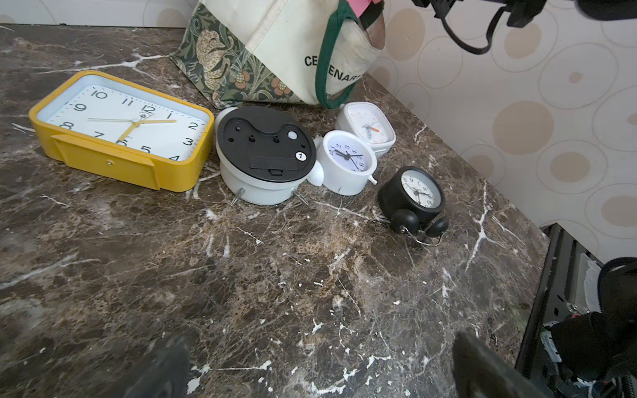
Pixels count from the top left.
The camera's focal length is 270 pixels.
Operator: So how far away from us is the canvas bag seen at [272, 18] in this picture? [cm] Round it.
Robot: 36 centimetres
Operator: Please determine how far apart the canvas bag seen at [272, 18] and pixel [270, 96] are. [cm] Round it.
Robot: 10 centimetres
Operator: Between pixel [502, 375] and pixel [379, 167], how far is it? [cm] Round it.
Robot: 40 centimetres
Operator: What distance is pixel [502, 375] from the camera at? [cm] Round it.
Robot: 7 centimetres
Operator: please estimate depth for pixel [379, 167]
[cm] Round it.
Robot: 46 centimetres
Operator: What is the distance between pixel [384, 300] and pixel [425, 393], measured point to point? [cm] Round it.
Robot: 9 centimetres
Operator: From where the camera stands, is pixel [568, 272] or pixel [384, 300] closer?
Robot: pixel [384, 300]
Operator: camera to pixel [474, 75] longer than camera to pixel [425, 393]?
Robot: yes
